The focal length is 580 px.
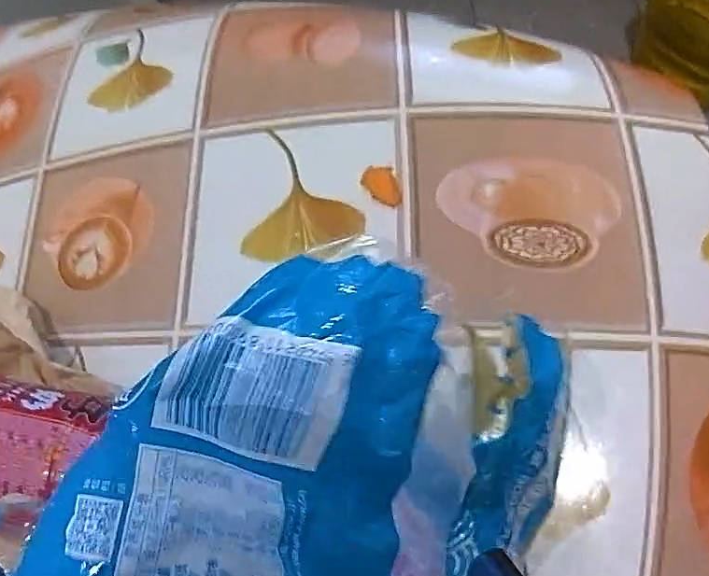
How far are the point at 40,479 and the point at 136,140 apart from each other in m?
0.18

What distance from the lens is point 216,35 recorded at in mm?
292

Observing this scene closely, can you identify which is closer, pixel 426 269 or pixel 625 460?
pixel 625 460

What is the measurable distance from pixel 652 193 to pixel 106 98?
0.28 meters

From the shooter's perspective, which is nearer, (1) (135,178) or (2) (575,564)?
(2) (575,564)

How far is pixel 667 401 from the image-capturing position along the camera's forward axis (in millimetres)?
192

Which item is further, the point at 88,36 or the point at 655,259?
the point at 88,36

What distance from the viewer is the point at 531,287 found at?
0.706 feet

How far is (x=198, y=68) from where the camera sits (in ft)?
0.93

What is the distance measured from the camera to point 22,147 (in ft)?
0.98

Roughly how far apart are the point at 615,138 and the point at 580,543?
0.17 meters

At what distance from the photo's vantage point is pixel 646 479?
0.603 feet

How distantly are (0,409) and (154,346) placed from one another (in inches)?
3.03

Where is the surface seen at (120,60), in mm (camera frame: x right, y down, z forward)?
(-129, -141, 302)

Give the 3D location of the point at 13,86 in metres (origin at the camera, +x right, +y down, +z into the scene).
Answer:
(-0.218, -0.150, 0.323)

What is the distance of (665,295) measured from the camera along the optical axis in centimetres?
20.4

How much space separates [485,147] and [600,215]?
5.5 centimetres

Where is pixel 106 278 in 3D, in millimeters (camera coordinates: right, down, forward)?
(-116, -7, 254)

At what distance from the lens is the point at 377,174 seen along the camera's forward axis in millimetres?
243

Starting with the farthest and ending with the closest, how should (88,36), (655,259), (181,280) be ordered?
(88,36) > (181,280) > (655,259)

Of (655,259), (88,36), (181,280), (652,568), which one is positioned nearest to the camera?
(652,568)

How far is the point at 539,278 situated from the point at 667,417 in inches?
2.84

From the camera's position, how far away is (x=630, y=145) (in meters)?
0.23
